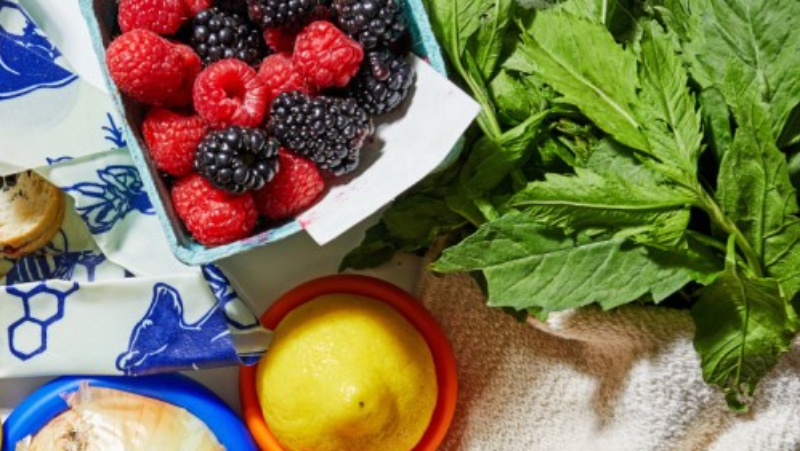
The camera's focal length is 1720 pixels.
Q1. How far is the orange silicone bowl at (414, 320) located from the lemon at (347, 384)?
a) 0.03 m
b) 0.05 m
c) 0.10 m
d) 0.19 m
A1. b)

Q2. What distance separates the lemon at (347, 384) from the camera?
a) 0.41 m
b) 0.61 m
c) 1.33 m
d) 0.90 m
A2. b)

